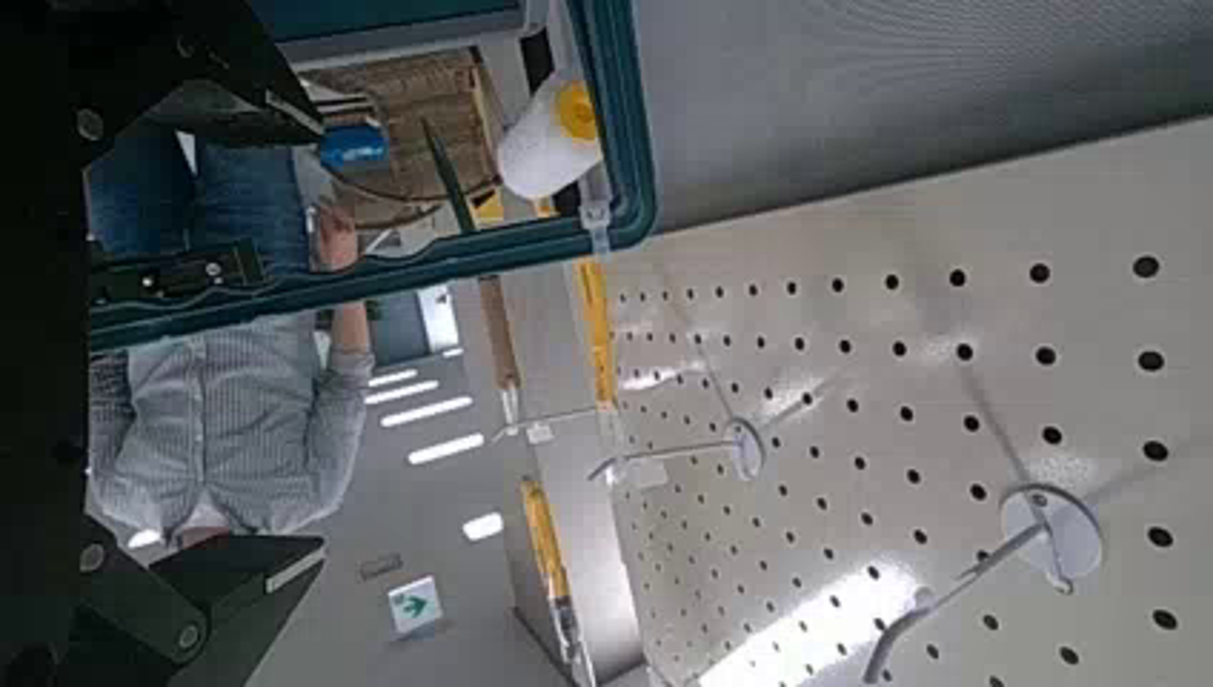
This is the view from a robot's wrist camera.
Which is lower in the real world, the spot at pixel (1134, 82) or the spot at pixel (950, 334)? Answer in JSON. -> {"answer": "spot at pixel (1134, 82)"}
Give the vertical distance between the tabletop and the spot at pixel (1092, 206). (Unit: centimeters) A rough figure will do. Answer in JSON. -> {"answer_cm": 3}
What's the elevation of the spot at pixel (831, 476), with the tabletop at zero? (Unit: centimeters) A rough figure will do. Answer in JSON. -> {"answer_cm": 4}
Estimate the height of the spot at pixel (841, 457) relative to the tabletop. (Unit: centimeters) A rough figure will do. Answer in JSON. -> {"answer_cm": 4}
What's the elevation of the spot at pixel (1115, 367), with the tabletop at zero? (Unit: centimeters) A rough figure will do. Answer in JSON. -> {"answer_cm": 3}
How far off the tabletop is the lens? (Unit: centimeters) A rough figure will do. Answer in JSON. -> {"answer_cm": 25}
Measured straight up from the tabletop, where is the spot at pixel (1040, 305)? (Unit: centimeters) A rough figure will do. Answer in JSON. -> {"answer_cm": 3}
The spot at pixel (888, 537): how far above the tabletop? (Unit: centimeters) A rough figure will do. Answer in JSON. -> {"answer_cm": 4}
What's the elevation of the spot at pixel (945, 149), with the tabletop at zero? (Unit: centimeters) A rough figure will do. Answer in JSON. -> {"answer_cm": 0}
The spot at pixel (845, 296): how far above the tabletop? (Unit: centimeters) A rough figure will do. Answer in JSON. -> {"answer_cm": 4}
